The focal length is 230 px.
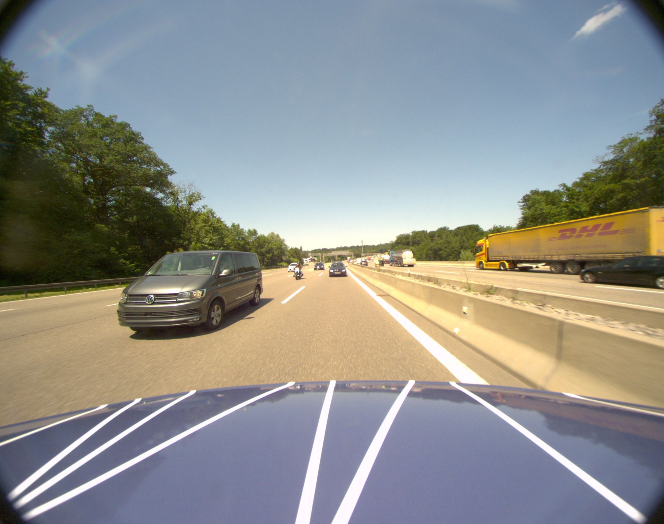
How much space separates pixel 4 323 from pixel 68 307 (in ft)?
10.2

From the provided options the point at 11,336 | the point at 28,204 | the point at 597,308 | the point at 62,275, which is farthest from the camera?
the point at 62,275

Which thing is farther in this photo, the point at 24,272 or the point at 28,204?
the point at 24,272

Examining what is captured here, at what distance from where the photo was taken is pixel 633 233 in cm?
1343

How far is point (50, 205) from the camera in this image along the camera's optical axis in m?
23.8

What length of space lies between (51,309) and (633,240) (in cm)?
2990

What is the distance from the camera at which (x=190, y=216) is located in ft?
179

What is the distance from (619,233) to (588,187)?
64779mm

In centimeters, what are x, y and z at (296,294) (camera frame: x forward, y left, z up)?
(1203, 190, -153)

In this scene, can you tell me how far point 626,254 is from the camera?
1376 cm

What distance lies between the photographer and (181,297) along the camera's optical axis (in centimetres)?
493

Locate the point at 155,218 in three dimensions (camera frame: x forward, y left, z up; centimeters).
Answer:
(3882, 2961, 773)

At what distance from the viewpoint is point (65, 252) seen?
76.6 ft

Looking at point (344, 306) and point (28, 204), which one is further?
point (28, 204)

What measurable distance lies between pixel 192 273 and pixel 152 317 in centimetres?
250

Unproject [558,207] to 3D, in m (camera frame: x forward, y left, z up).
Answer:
(53.57, -51.67, 13.00)

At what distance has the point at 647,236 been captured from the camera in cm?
1280

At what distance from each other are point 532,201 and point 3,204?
87240mm

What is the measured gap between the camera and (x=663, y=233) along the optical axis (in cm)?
1218

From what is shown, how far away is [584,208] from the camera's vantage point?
49.6m

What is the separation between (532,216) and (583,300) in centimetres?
6388

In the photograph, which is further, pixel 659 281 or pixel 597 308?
pixel 659 281

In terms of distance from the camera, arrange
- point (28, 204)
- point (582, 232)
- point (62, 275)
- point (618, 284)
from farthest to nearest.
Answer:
point (62, 275) → point (28, 204) → point (582, 232) → point (618, 284)
